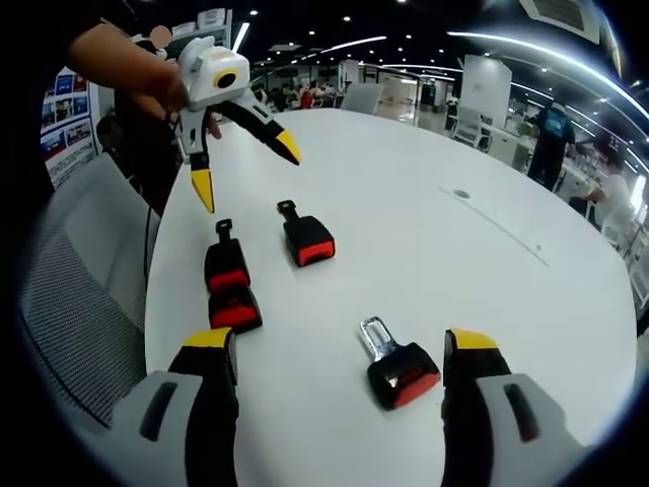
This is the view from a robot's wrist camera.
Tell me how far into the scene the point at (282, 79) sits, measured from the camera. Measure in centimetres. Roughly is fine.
~497cm
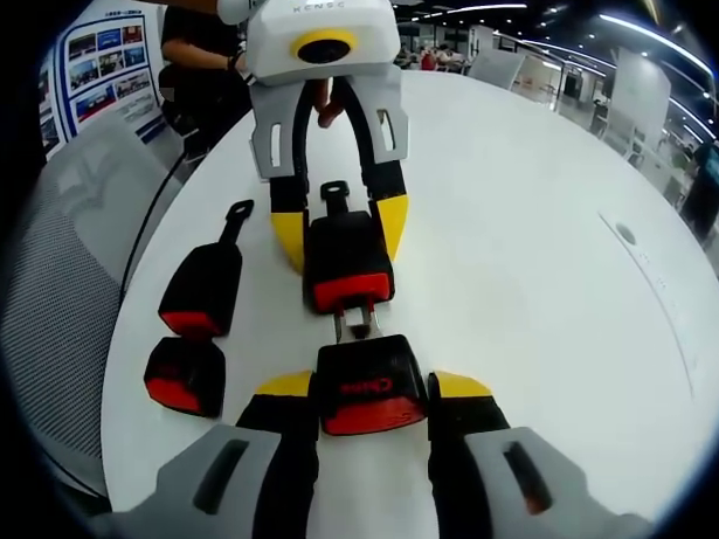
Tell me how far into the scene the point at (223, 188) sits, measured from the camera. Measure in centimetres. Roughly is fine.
~28cm
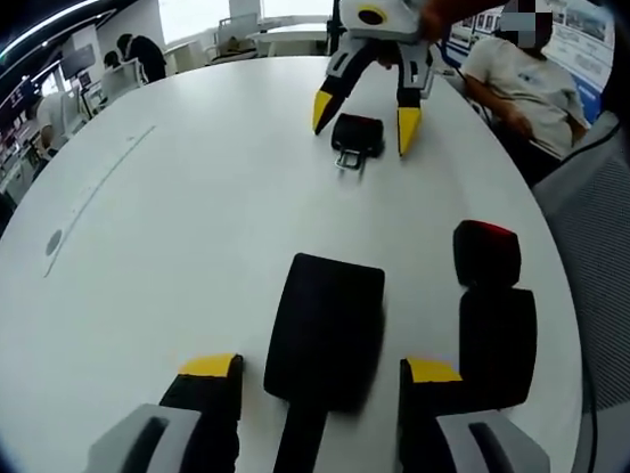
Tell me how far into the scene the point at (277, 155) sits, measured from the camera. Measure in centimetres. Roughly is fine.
~24cm
